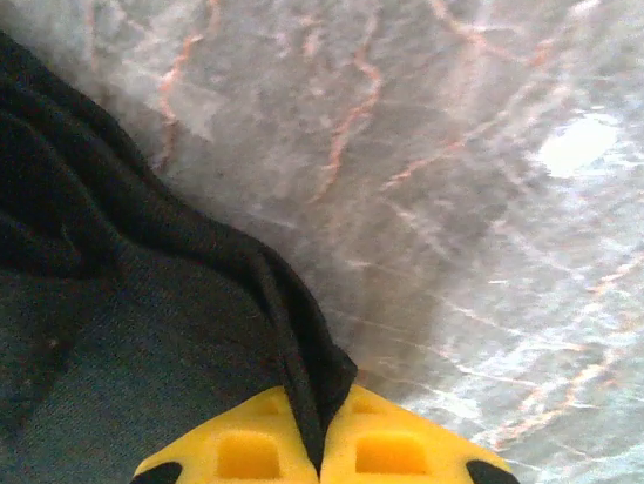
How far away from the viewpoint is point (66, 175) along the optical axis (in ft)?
0.24

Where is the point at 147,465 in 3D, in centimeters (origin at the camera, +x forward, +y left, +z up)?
(6.3, 2.4, -3.1)

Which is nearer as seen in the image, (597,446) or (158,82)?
(158,82)

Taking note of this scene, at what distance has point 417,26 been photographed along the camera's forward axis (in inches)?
2.44

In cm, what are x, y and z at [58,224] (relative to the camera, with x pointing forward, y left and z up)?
(7.9, 4.6, 0.3)

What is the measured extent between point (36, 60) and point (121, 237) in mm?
29

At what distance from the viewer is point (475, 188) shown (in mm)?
72

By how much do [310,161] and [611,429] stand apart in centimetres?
8.4

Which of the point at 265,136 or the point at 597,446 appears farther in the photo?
the point at 597,446

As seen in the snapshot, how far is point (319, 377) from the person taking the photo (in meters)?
0.09

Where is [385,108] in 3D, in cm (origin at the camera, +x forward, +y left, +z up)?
(6.7, -0.9, 2.0)

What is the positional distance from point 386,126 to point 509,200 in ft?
0.08

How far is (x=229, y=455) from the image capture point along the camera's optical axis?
70mm

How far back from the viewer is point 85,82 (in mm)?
68

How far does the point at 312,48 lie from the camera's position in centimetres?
6.4

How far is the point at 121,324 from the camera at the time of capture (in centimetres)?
8.8

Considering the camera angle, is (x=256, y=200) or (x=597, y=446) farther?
(x=597, y=446)

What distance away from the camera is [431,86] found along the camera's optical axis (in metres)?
0.07

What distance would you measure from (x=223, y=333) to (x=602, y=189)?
69mm

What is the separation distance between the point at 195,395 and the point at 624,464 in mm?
94
